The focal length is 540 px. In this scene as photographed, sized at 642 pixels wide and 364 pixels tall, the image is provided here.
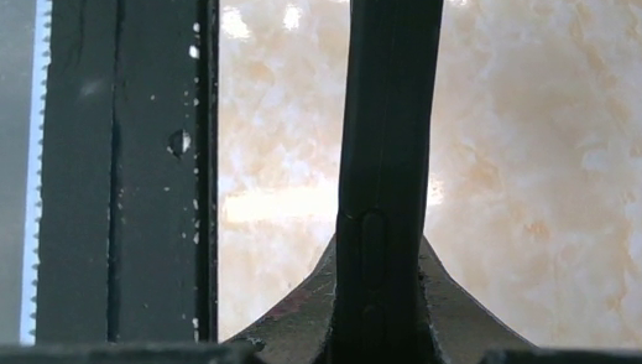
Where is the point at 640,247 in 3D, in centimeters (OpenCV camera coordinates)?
(19.0, 3.9, 29.6)

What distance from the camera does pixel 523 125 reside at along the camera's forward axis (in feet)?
1.060

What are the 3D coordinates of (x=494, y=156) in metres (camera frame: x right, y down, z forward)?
(0.109, -0.016, 0.326)

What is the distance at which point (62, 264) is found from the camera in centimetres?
39.5

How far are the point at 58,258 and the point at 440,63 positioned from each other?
292 mm

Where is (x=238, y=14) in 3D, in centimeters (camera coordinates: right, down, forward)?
(-5.7, -11.9, 38.7)

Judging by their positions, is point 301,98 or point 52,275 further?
point 52,275

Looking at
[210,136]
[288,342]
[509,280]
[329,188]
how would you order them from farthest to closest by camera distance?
[210,136], [329,188], [509,280], [288,342]

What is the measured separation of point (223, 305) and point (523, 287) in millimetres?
194

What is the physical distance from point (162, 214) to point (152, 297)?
0.055 metres

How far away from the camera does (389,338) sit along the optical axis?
0.074m

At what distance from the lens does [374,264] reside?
2.89 inches

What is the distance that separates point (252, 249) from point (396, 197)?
11.86 inches

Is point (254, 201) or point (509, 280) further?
point (254, 201)

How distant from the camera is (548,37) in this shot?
324mm

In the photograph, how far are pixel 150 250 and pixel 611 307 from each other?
29.9 centimetres

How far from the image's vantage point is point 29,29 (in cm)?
42.6

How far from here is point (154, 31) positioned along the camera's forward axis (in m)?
0.399

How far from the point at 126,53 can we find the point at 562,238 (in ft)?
1.062

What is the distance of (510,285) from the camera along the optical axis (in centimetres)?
31.6

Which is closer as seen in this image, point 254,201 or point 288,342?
point 288,342

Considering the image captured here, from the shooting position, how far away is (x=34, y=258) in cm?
40.3

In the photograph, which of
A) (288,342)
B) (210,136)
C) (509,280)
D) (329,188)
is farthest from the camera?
(210,136)
